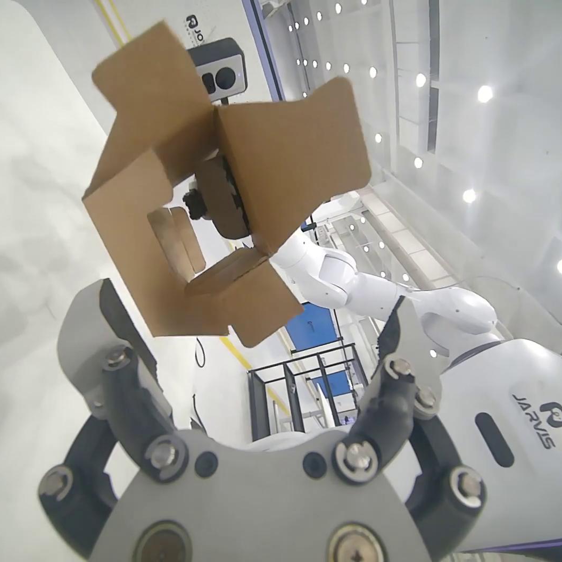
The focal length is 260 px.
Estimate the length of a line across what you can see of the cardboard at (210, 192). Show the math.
Physical size ≈ 12.0 cm
Edge pixels: (167, 335), (238, 104)
Size in the image = √((238 - 167)² + (335 - 104)²) = 242 px
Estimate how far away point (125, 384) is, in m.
0.073
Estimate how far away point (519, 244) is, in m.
3.290
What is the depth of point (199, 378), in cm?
171.2
